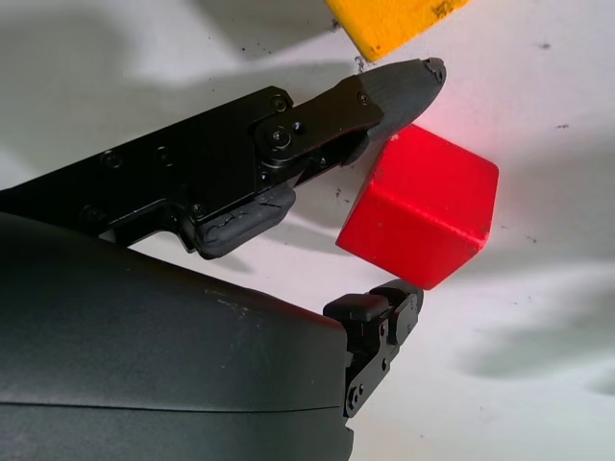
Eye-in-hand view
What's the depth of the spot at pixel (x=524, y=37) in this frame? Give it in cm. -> 12.0
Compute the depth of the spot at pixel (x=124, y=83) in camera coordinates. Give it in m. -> 0.203
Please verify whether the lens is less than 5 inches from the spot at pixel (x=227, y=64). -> No.
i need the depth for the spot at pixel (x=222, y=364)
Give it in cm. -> 6.5
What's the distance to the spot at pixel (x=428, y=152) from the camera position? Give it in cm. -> 14.8
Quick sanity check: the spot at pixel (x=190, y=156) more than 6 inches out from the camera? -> No.
